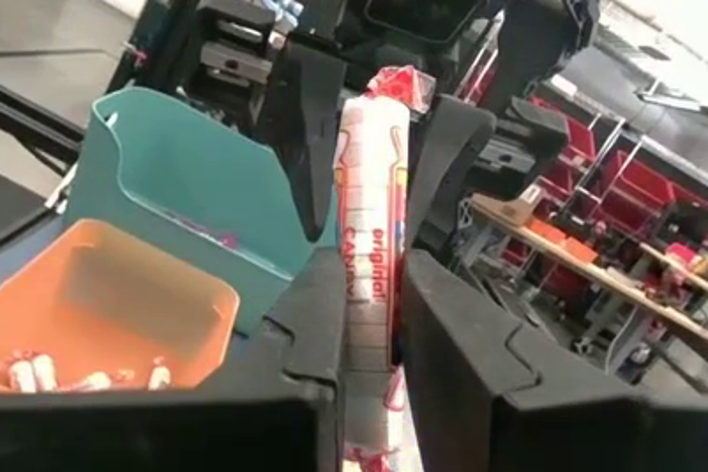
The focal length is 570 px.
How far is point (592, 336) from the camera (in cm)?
396.3
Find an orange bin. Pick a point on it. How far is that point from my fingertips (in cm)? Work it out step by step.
Where the fingertips would meet: pixel (377, 271), depth ≈ 10.9 cm
Orange bin: pixel (108, 304), depth ≈ 41.1 cm
Ahead = object depth - fingertip depth = 41.1 - 10.9 = 30.2 cm
Right of the fingertips ≈ -16.4 cm
Down from the fingertips ≈ 7.6 cm
Total distance = sqrt(ahead^2 + right^2 + down^2) = sqrt(30.2^2 + (-16.4)^2 + 7.6^2) = 35.2 cm
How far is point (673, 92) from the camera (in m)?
4.584
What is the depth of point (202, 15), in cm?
25.0
